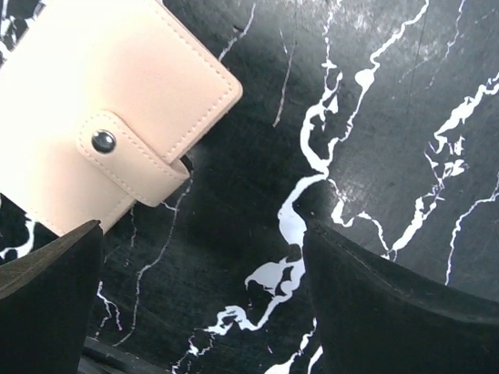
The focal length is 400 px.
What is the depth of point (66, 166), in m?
0.17
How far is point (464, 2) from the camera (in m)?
0.14
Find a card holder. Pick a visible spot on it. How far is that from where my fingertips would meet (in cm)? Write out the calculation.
Where the fingertips would meet: at (202, 227), depth: about 14.9 cm
Card holder: at (108, 91), depth: about 15.6 cm
Forward = object depth - fingertip depth = 15.6 - 14.9 = 0.7 cm
Right of the fingertips: about -3.7 cm
Down from the fingertips: about -5.3 cm
Total distance = sqrt(forward^2 + right^2 + down^2) = sqrt(0.7^2 + (-3.7)^2 + (-5.3)^2) = 6.5 cm
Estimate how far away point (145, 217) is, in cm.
18.5
